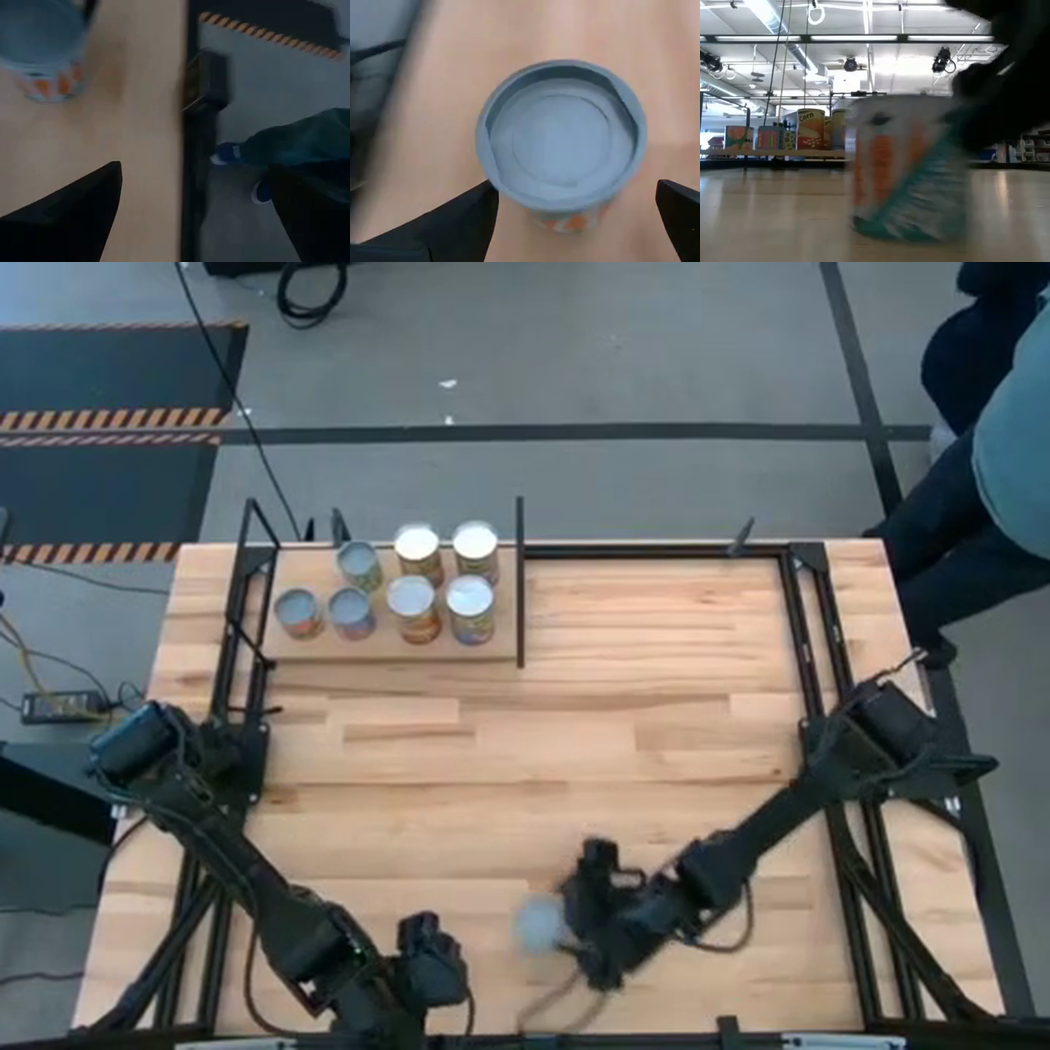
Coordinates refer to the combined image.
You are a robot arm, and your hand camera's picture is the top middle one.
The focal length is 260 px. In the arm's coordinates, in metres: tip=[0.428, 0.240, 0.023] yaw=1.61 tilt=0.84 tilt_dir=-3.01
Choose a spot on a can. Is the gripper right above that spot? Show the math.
Can: at (563, 147)
Where the gripper would land: (581, 188)
Error right in the picture: about -0.006 m
Error up in the picture: about 0.007 m
Picture right, in the arm's axes = (cos(yaw), sin(yaw)) = (cos(1.61), sin(1.61)) = (-0.039, 0.999)
Picture up, in the arm's axes = (-sin(yaw), cos(yaw)) = (-0.999, -0.039)
Move = error right * picture right + error up * picture up = -0.006 * (-0.039, 0.999) + 0.007 * (-0.999, -0.039) = (-0.007, -0.006) m
New position = tip + move = (0.428, 0.240) + (-0.007, -0.006) = (0.421, 0.234) m
Length of the move = sqrt((-0.007)^2 + (-0.006)^2) = 0.009 m
Lined up (within 0.02 m)? 0.009 < 0.02, so yes
